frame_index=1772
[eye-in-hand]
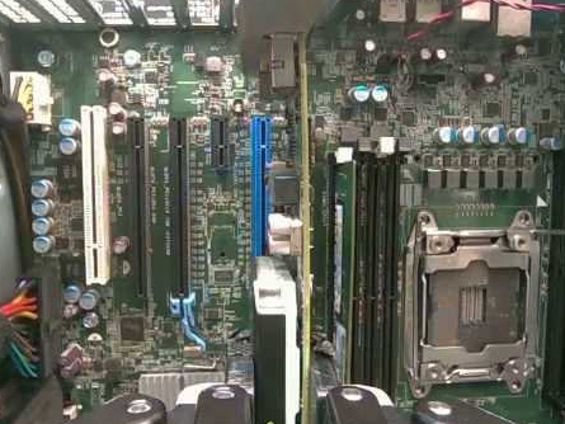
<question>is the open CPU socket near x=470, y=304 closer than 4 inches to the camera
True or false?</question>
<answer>False</answer>
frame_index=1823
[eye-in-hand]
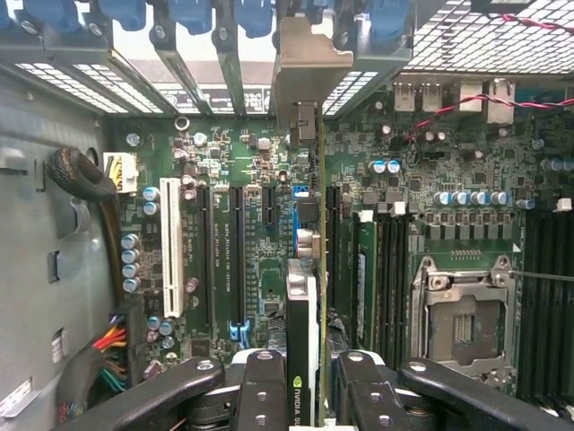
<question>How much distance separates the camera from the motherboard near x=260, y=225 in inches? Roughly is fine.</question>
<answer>Approx. 9 inches</answer>
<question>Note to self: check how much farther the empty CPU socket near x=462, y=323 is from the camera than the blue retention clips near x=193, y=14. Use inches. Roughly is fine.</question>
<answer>Approx. 6 inches</answer>
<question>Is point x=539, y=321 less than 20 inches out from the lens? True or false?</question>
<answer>True</answer>
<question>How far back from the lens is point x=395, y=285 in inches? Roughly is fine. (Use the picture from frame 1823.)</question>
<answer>Approx. 9 inches</answer>
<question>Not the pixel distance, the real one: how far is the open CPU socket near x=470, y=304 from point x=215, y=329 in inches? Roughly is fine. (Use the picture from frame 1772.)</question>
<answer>Approx. 5 inches</answer>
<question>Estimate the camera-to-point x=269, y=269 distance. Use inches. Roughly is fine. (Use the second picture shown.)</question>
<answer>Approx. 9 inches</answer>
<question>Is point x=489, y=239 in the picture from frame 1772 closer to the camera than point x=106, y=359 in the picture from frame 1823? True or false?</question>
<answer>False</answer>
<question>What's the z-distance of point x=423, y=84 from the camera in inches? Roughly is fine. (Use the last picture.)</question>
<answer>Approx. 8 inches</answer>
